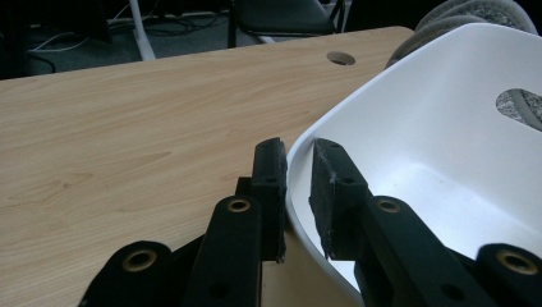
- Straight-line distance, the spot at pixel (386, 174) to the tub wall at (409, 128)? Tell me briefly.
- They're about 47 millimetres apart.
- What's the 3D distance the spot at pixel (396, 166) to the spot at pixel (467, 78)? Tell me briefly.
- 94 millimetres or so.
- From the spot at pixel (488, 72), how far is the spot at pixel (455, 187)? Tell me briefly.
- approx 106 millimetres
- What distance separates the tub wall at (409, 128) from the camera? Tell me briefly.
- That's 251 millimetres.
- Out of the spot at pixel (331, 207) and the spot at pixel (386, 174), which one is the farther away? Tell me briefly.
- The spot at pixel (386, 174) is deeper.
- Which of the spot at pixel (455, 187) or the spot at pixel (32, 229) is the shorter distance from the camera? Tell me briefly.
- Going with the spot at pixel (32, 229).
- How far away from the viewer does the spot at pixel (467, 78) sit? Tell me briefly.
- The depth is 234 millimetres.
